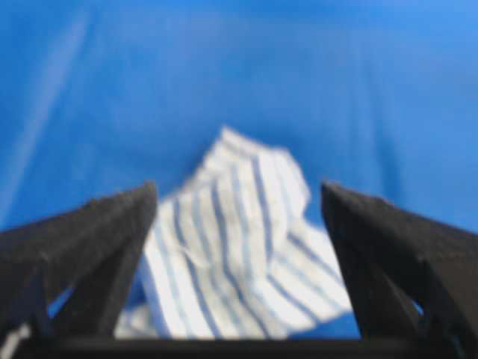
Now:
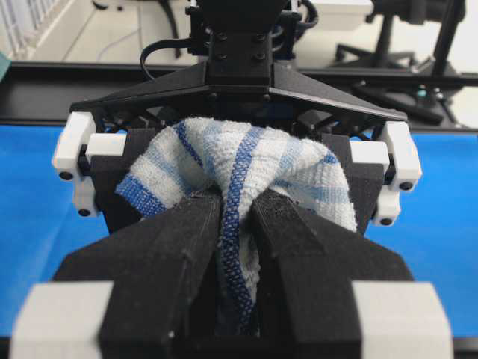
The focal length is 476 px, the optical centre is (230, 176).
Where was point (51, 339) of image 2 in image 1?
moved
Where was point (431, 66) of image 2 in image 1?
out of view
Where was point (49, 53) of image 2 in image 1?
out of view
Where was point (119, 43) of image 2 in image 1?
out of view
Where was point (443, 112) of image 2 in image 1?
out of view
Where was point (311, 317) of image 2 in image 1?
on the gripper
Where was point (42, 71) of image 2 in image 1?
out of view
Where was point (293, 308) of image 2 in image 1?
on the gripper
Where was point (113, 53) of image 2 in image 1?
out of view
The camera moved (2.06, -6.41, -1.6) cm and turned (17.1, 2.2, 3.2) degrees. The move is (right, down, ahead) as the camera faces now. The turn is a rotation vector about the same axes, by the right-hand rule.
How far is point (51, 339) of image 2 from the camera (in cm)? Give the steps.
Same point in image 1: it moved, so can't triangulate
Estimated depth ≈ 7.3 cm
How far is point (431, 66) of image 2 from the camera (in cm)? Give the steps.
Same point in image 1: out of view, so can't triangulate
Estimated depth ≈ 77.3 cm
